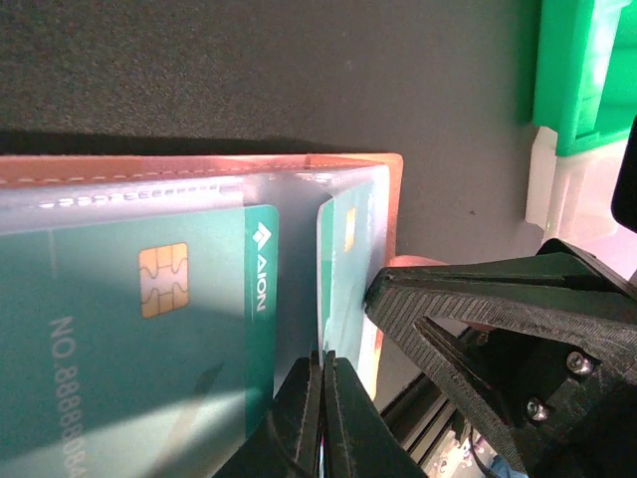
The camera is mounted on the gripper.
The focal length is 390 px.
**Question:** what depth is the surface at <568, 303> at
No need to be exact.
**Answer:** 12 cm.

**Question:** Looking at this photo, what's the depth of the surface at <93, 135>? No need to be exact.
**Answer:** 6 cm.

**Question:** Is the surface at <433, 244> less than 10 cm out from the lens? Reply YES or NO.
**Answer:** NO.

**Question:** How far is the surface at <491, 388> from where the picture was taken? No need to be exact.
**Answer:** 13 cm.

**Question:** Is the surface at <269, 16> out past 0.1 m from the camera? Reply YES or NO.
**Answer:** NO.

